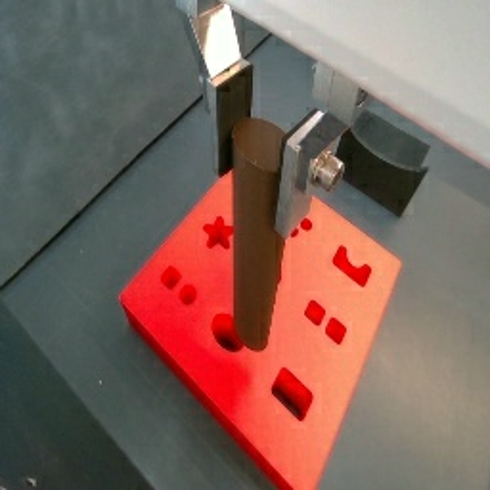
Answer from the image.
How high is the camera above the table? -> 33.1 cm.
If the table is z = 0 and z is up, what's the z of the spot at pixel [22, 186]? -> 5.1 cm.
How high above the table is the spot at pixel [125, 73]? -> 7.1 cm.
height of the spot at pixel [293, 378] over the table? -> 4.3 cm.
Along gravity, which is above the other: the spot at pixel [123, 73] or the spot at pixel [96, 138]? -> The spot at pixel [123, 73].
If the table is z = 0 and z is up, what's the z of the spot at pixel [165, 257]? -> 4.9 cm.
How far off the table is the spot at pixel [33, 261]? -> 0.0 cm.
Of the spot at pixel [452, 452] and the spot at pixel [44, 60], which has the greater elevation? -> The spot at pixel [44, 60].
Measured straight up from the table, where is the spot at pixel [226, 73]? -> 25.4 cm.
